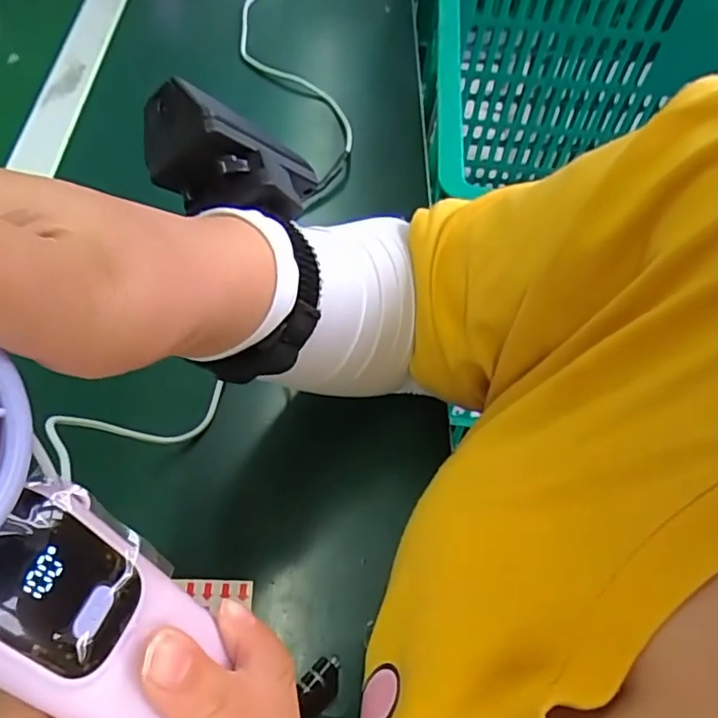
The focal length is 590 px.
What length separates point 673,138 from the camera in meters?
0.212

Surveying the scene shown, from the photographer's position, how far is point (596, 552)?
191 millimetres

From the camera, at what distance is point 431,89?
633 mm

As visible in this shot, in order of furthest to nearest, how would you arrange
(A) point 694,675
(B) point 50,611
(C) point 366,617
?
(C) point 366,617 > (A) point 694,675 > (B) point 50,611

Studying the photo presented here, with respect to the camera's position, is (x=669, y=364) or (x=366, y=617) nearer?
(x=669, y=364)

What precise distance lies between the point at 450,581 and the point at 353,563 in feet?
0.303

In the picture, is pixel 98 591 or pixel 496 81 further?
pixel 496 81

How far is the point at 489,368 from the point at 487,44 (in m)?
0.624

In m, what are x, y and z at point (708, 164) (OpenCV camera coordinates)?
(0.104, -0.056, 0.200)

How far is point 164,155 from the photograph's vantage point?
0.684 feet

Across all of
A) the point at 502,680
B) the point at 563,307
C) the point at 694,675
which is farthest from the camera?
the point at 563,307

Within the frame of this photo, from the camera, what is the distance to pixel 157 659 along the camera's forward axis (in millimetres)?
128

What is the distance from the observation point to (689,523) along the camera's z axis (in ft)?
0.578

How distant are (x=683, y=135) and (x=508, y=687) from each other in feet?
0.617

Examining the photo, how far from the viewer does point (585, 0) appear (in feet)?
2.366

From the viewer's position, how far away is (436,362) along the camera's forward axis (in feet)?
0.967

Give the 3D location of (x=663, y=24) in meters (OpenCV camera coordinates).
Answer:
(0.319, -0.349, 0.728)

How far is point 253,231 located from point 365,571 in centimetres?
18.7

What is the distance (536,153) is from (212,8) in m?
0.462

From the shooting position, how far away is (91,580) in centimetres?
12.7

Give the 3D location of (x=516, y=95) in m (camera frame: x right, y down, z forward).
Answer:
(0.188, -0.319, 0.814)

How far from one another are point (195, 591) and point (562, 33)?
0.735 metres

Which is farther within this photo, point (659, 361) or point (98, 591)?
point (659, 361)
